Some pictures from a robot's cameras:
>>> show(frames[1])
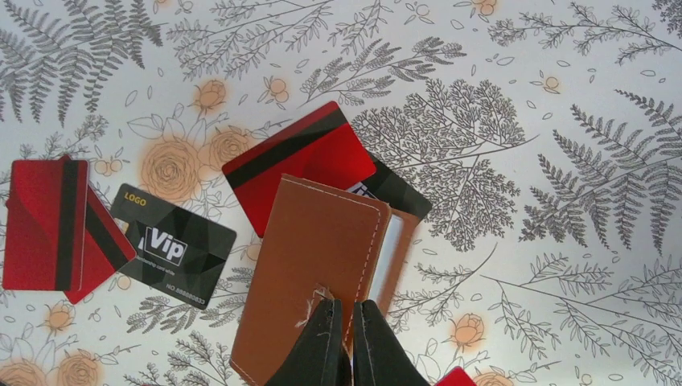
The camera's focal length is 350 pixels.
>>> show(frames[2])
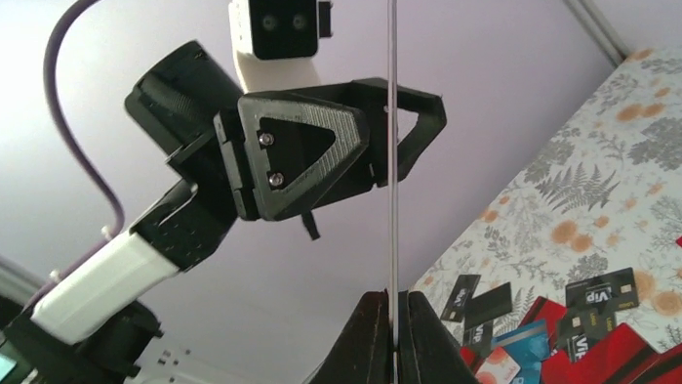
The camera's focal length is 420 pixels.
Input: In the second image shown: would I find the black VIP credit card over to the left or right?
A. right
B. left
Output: A
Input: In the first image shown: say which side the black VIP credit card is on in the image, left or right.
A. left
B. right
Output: A
